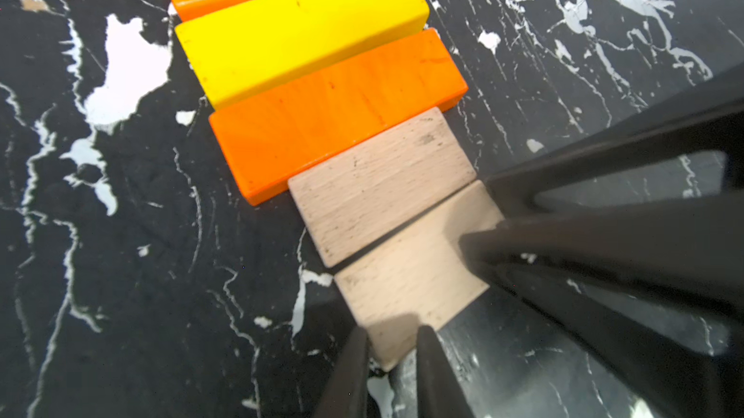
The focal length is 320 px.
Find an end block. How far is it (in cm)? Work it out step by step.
Position in the image: (412, 279)
Opposite edges: (401, 230), (457, 313)
Apparent span = √((457 - 401)² + (313 - 230)²) = 100 px
True span ≈ 2.8 cm
Depth = focal length × true span / apparent span = 320 × 2.8 / 100 = 9.0 cm
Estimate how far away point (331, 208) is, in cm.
10.0
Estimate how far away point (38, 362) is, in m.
0.087
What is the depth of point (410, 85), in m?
0.120
